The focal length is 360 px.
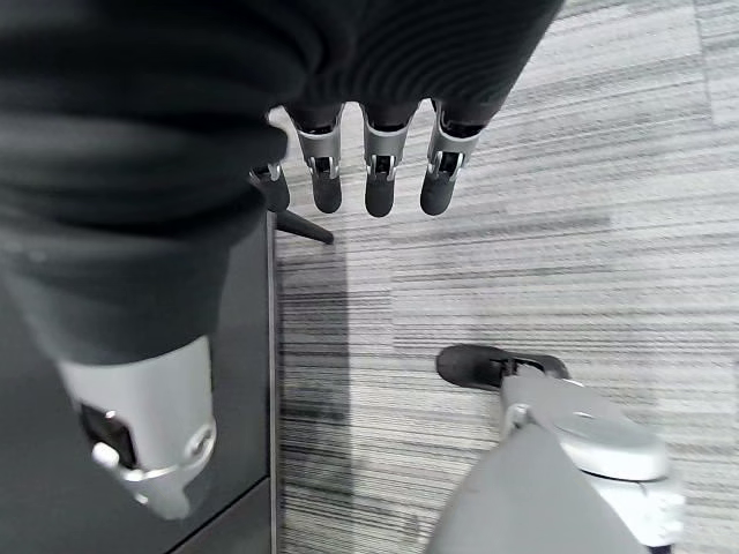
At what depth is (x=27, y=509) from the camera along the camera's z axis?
228mm

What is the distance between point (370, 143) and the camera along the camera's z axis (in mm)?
143

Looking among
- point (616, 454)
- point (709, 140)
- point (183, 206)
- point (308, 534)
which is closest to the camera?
point (183, 206)

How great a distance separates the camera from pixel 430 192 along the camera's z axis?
0.165m

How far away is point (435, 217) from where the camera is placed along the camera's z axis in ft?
2.160

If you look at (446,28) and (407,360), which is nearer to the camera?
(446,28)

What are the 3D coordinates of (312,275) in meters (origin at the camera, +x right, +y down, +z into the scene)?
(-0.081, -0.036, 0.745)

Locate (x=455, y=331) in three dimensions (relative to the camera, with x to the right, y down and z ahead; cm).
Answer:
(18.2, 6.9, 63.8)

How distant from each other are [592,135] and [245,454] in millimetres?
678

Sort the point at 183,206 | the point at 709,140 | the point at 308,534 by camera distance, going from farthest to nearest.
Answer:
the point at 308,534
the point at 709,140
the point at 183,206

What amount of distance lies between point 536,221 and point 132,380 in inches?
25.45

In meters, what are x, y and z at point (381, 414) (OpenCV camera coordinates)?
(0.056, 0.228, 0.677)

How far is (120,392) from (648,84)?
0.761m

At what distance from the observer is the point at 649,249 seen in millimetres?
541

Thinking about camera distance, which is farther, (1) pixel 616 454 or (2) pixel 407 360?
(2) pixel 407 360

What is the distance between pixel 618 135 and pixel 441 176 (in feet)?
1.919

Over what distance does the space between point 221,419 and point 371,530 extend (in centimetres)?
45.3

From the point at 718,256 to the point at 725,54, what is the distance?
29.3 cm

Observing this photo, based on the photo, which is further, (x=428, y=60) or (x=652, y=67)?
(x=652, y=67)

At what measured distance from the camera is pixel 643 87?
54.9cm

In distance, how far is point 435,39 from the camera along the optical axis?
65mm

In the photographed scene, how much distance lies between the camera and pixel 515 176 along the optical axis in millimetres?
613

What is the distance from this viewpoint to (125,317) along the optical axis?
0.061 meters
